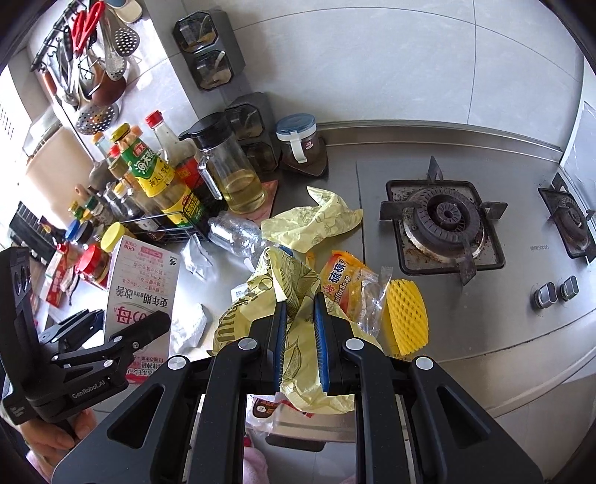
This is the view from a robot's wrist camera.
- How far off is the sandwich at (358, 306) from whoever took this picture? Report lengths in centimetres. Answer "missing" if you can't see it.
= missing
